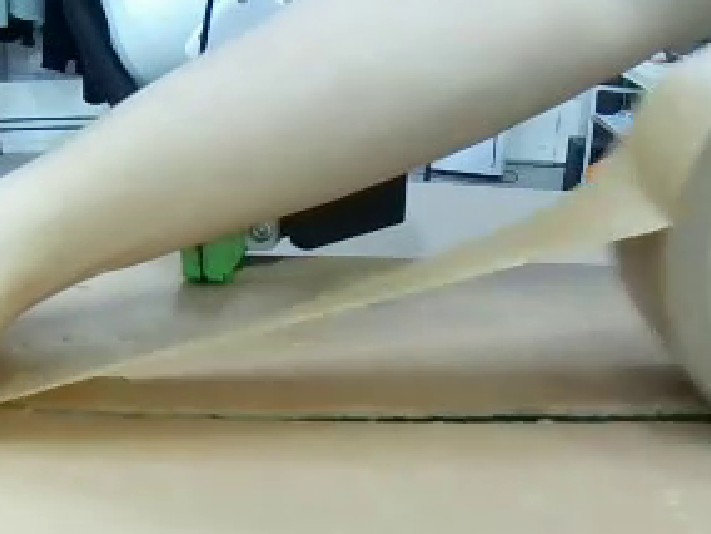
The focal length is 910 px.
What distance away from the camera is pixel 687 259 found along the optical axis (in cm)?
22.8

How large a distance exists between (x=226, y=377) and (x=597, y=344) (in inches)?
5.10

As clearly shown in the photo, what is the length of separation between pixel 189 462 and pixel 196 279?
14.5 centimetres

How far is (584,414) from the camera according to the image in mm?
262

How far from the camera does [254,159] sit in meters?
0.27

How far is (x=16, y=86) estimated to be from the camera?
3844 millimetres

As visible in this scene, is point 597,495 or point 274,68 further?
point 274,68

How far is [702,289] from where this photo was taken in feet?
0.76

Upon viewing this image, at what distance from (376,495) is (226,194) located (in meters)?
0.10

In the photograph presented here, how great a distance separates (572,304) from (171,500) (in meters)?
0.19

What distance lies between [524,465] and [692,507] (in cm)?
4.7

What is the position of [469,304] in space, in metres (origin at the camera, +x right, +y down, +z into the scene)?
(0.043, 0.013, 0.333)

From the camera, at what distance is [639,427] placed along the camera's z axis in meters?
0.26

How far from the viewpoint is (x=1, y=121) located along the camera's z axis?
12.712ft

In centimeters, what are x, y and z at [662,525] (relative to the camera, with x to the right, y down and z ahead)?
(7.9, 6.2, 21.0)

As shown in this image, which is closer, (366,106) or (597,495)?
(597,495)

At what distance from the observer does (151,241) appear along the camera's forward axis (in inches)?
10.48

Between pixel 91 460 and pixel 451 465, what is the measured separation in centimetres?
9.6

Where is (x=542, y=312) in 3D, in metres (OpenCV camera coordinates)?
(0.070, 0.016, 0.332)

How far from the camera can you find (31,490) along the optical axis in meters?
0.21
